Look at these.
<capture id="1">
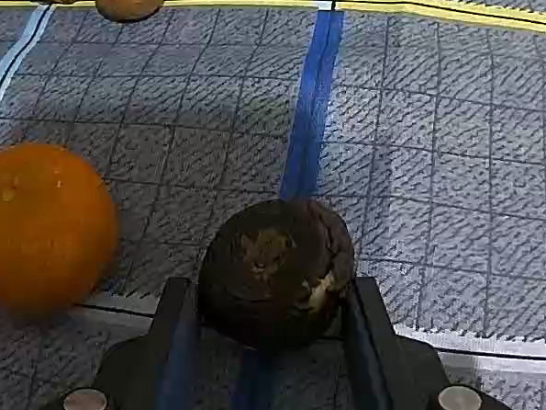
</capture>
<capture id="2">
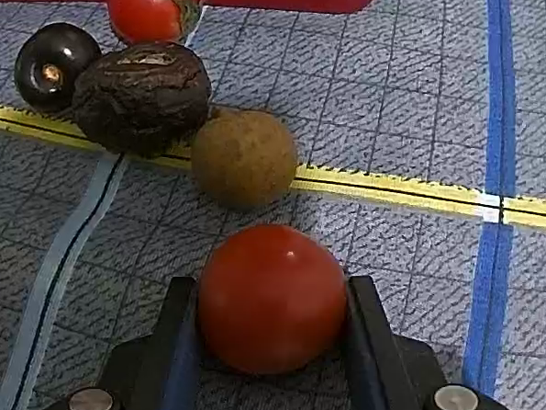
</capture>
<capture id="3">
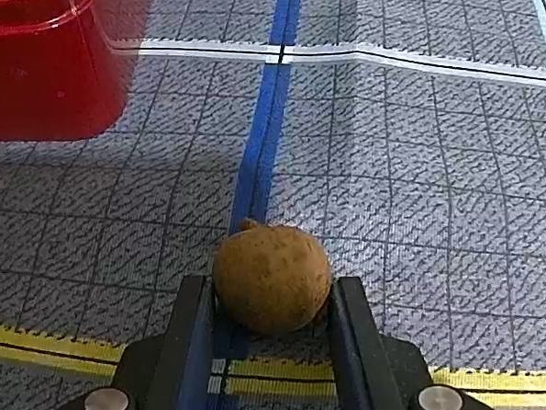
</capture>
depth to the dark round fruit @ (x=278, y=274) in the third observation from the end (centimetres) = 11
